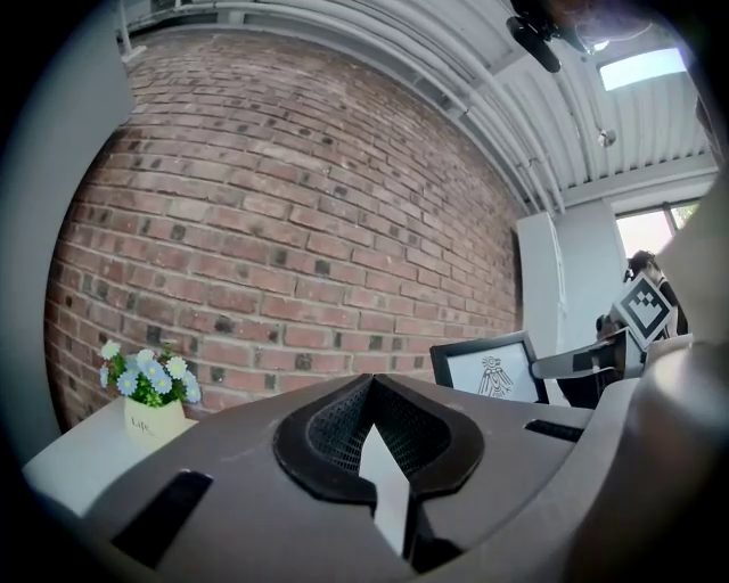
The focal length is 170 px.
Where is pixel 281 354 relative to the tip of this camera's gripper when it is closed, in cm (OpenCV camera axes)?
(-20.5, 9.3, 24.6)

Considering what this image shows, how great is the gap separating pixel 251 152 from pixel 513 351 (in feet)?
2.27

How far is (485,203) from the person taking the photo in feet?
2.98

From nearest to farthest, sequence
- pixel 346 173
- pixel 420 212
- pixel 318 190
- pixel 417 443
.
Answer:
pixel 417 443
pixel 318 190
pixel 346 173
pixel 420 212

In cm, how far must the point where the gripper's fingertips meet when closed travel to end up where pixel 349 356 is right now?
34.8

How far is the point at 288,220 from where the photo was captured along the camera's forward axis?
0.38 m

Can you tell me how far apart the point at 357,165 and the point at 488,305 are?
873mm

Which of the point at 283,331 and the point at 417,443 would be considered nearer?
the point at 417,443

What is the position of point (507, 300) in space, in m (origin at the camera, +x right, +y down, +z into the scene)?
(0.899, 0.060, 0.939)

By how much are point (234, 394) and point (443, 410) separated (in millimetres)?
443

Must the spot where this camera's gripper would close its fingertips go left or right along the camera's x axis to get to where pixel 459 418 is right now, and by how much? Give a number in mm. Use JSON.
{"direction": "right", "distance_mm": 27}

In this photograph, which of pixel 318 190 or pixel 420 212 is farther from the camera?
pixel 420 212

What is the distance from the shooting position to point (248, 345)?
1.062ft

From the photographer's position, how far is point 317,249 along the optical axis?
41.1 centimetres

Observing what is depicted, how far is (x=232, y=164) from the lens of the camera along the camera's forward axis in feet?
1.03

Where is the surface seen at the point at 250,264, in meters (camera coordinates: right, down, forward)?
(-0.263, -0.058, 0.338)

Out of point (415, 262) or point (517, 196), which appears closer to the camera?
point (415, 262)

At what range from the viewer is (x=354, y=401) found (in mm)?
84

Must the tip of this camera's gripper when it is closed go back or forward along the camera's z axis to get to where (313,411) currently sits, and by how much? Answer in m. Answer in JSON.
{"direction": "back", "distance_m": 0.049}

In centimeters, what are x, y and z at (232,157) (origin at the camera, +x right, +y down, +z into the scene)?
(-35.2, -34.7, 31.1)

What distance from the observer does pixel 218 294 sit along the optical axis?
30.1 cm

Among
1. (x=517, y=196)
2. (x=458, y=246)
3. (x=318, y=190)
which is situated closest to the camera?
(x=318, y=190)

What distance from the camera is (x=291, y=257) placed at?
1.252 feet

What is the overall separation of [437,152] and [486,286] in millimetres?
749

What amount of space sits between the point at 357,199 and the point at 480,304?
722 mm

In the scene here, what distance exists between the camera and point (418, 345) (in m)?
0.55

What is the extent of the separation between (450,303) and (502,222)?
943mm
